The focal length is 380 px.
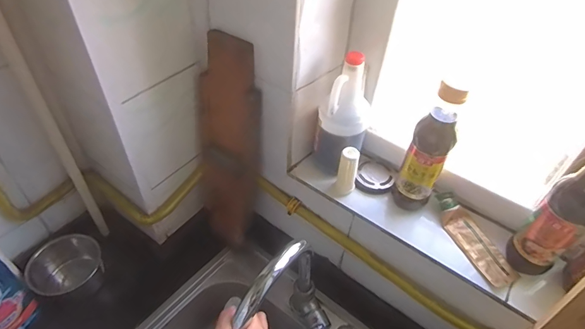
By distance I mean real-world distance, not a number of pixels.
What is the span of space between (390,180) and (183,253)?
0.472m

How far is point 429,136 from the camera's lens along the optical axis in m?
0.554

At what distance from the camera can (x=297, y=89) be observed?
0.591 m

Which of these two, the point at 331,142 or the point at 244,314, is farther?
the point at 331,142

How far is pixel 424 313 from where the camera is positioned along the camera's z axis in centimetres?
71.1

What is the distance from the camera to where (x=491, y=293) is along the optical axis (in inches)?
21.91

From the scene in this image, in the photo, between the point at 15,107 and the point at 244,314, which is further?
the point at 15,107

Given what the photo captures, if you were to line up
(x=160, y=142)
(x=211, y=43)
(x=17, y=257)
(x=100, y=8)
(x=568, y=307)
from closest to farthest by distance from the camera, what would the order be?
(x=568, y=307) < (x=100, y=8) < (x=211, y=43) < (x=160, y=142) < (x=17, y=257)

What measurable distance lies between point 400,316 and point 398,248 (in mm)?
134

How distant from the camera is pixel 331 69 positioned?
2.073 ft

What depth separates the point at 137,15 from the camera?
0.519 meters

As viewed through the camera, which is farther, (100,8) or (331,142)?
(331,142)

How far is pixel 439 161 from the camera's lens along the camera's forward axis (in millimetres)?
568

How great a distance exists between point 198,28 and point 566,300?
1.976 feet

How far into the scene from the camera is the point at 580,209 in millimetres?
471

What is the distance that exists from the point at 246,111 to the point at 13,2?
0.366 meters

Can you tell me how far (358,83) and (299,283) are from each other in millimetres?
381

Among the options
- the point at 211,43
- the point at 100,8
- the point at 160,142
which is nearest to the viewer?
the point at 100,8

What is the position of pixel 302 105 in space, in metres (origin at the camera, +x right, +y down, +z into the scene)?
(0.016, -0.098, 0.628)

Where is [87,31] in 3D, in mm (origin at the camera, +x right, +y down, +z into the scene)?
(-262, -169, 480)

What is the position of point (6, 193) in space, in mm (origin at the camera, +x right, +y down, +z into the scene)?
(-530, 54, 697)

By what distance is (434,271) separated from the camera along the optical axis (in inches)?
28.88

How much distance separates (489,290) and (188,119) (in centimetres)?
58.0
